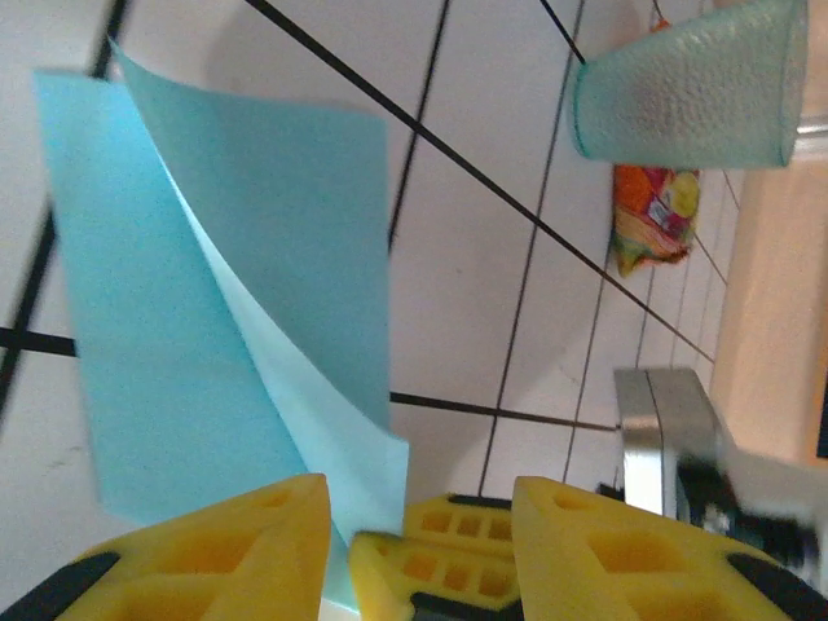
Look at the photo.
Question: For the fingers to point straight at the paper at (221, 296), how much horizontal and vertical travel is needed?
Answer: left by 5 centimetres, then up by 1 centimetre

Question: L/R offset to the cup at (686, 84) from the tips?
Answer: right by 12 centimetres

Question: How much higher or lower than the tool line is the cup at (686, 84), as seen by the wrist camera?
Answer: up by 6 centimetres

Question: How far ahead of the fingertips, along the approach axis, is the cup at (686, 84)?
Answer: approximately 19 centimetres

